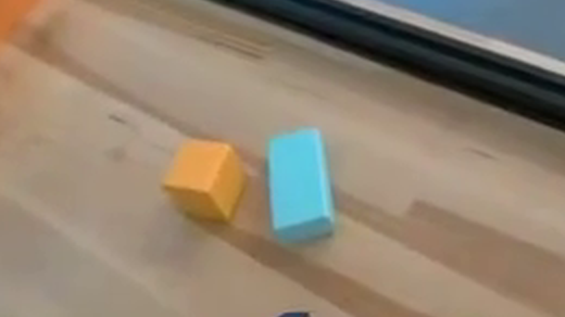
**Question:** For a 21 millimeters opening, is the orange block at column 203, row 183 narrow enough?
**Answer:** No.

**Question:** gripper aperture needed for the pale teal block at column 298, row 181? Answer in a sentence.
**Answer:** The pale teal block at column 298, row 181 is roughly 31 millimeters across.

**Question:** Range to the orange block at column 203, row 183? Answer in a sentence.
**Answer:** The distance from the camera to the orange block at column 203, row 183 comes out to 364 millimeters.

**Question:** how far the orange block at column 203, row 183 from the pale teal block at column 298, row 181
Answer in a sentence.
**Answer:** As the crow flies, the orange block at column 203, row 183 to the pale teal block at column 298, row 181 is 49 millimeters.

